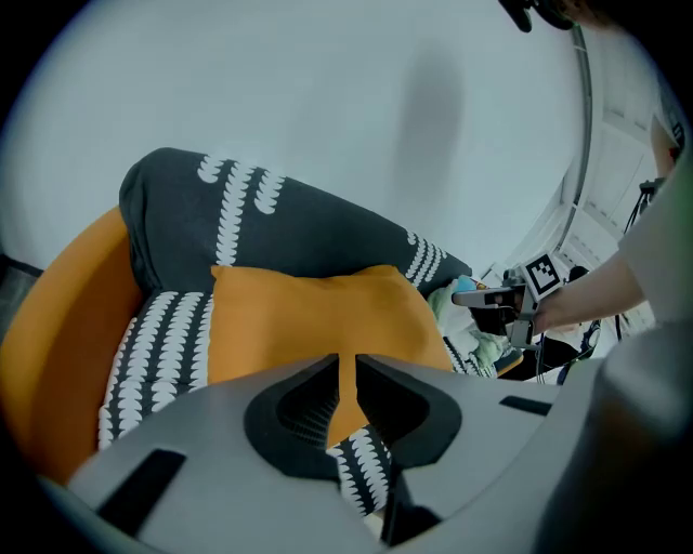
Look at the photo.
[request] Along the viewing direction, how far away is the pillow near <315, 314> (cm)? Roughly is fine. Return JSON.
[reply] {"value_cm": 26}
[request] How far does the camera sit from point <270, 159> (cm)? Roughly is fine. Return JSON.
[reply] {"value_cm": 30}
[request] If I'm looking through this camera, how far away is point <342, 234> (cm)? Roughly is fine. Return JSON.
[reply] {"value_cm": 41}
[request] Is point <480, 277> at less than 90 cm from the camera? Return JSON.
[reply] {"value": false}
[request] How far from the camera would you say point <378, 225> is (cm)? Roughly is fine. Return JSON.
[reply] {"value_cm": 46}
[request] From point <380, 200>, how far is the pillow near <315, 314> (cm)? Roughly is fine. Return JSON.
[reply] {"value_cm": 38}
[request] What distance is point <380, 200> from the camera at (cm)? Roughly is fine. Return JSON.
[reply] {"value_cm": 46}
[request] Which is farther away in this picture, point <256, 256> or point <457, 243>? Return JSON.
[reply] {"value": "point <457, 243>"}
